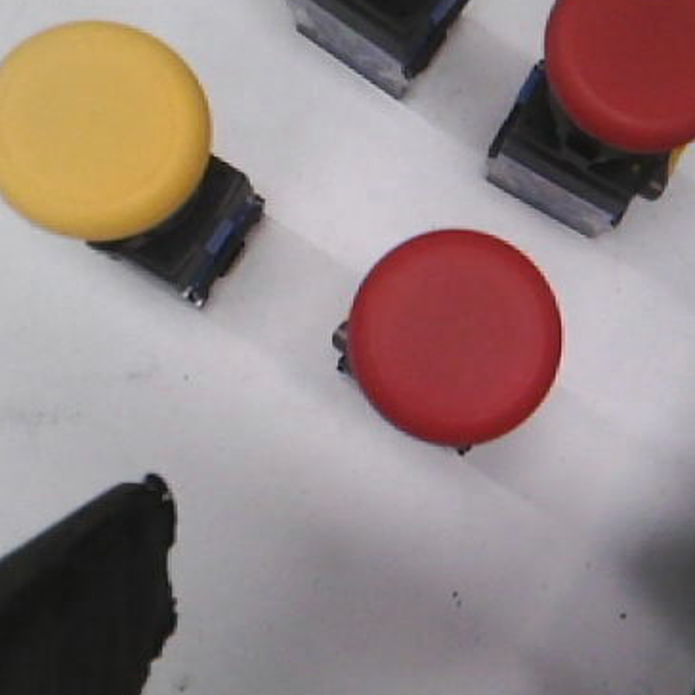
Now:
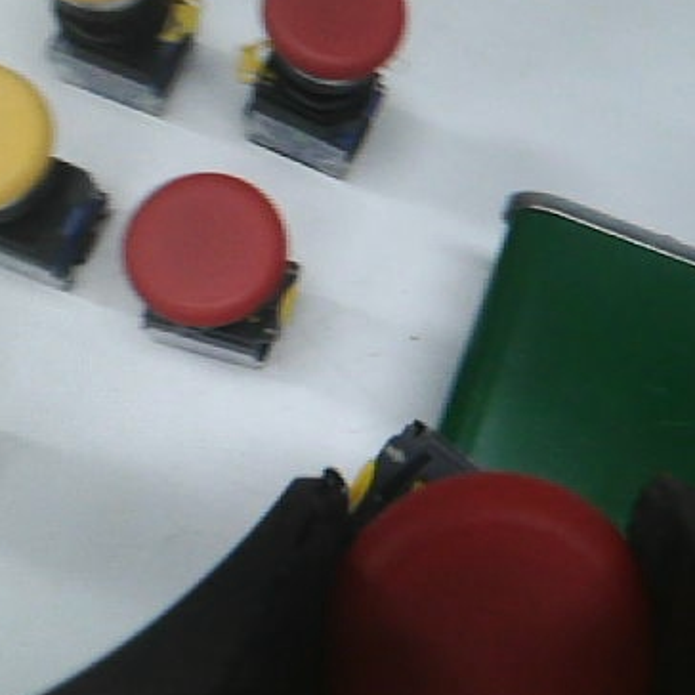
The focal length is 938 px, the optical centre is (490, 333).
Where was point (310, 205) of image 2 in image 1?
hidden
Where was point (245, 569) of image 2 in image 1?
on the gripper
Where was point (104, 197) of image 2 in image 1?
[464, 2]
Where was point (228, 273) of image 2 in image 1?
[668, 93]
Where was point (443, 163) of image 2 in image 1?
out of view
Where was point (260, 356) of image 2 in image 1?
[613, 222]
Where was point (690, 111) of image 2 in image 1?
out of view
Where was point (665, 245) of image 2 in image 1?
out of view
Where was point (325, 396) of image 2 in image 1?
[661, 288]
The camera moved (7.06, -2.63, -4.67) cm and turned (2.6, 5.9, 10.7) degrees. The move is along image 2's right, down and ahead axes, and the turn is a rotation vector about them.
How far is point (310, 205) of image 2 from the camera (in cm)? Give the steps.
In image 1: hidden, so can't triangulate
Estimated depth: about 31.4 cm
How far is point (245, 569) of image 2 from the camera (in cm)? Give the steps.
In image 1: it moves with the camera, so can't triangulate
Estimated depth: about 8.8 cm
